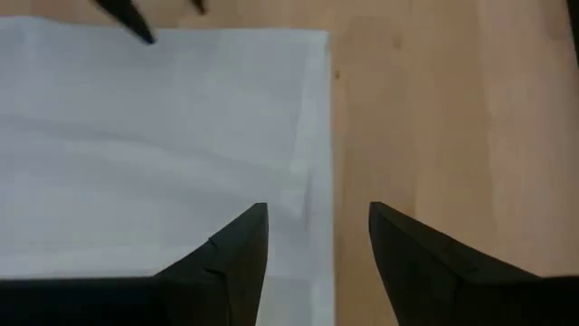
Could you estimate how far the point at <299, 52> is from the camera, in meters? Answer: Around 0.223 m
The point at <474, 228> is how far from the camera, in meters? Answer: Around 0.180 m
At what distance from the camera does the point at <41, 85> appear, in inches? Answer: Around 8.9 in
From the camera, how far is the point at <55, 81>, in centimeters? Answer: Around 22.6 cm
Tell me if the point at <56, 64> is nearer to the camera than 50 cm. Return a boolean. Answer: True
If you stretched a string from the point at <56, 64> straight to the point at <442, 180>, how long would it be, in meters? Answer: Around 0.301 m
